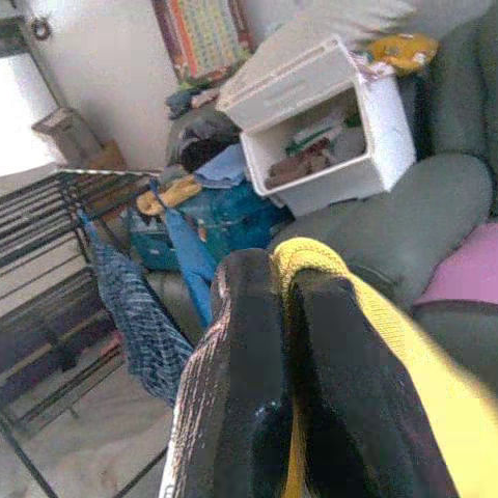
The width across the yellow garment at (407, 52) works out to 114mm.
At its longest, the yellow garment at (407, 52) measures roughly 171mm.
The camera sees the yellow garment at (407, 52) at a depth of 1156mm.
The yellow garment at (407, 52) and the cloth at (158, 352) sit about 1020mm from each other.
